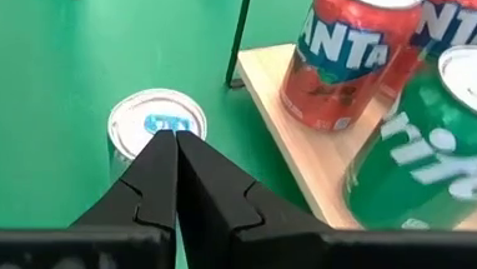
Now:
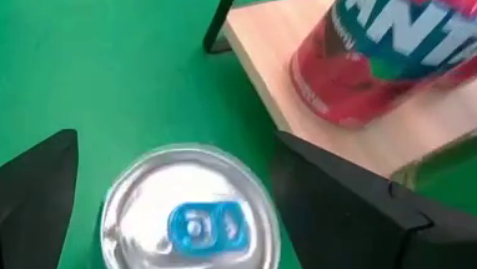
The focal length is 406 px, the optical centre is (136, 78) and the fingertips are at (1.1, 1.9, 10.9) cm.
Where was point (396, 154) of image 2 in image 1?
[359, 145]
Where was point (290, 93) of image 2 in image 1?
[281, 108]
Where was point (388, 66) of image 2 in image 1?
[328, 72]
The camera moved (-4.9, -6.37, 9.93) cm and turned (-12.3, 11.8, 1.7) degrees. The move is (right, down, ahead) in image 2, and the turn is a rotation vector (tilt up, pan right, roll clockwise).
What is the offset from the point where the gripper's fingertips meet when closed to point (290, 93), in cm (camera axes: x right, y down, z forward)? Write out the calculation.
Match in image 1: (281, 108)
Lens distortion: small
Without the rotation = (281, 108) rotated by (12.3, -11.8, -1.7) degrees = (192, 18)
Disparity in x = 192 - 290 = -98 px
Pixels from centre = 192 - 136 = 56 px
Depth = (focal length * move right - pixels from centre * move ahead) / disparity = (406 * (-4.9) - 56 * 9.93) / (-98) = (-1989.4 - 556.08) / (-98) = -2545.48 / (-98) = 26.0 cm
Right of the camera = (x - centre x) * depth / focal length = (290 - 136) * 26.0 / 406 = 9.9 cm
Down from the camera = (y - centre y) * depth / focal length = (93 - 78) * 26.0 / 406 = 1.0 cm
Offset = (right, down, depth) - fingertips = (9.9, 1.0, 26.0) - (1.1, 1.9, 10.9) = (8.8, -0.9, 15.1) cm
Between the fingers? no
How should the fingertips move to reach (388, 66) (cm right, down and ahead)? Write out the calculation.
Match in image 1: (328, 72)
Lens distortion: small
Without the rotation = (328, 72) rotated by (12.3, -11.8, -1.7) degrees = (235, -18)
Disparity in x = 235 - 388 = -153 px
Pixels from centre = 235 - 136 = 99 px
Depth = (focal length * move right - pixels from centre * move ahead) / disparity = (406 * (-4.9) - 99 * 9.93) / (-153) = (-1989.4 - 983.07) / (-153) = -2972.47 / (-153) = 19.4 cm
Right of the camera ≈ 12.2 cm
Down from the camera ≈ -0.6 cm
Offset = (right, down, depth) - fingertips = (12.2, -0.6, 19.4) - (1.1, 1.9, 10.9) = (11.1, -2.5, 8.5) cm
Between the fingers? no
